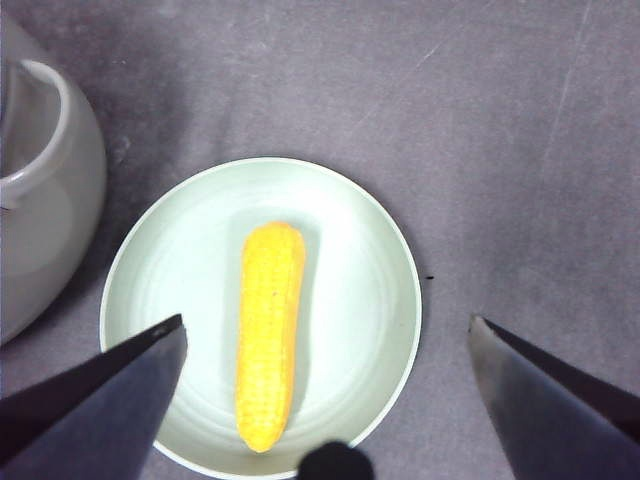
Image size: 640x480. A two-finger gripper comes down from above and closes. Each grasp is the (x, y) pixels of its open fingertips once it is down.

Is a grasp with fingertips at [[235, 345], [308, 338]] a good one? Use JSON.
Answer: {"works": true}

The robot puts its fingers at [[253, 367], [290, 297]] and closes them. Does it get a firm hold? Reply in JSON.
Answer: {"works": false, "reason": "too_narrow"}

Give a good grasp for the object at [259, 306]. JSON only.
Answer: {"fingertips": [[229, 331], [314, 332]]}

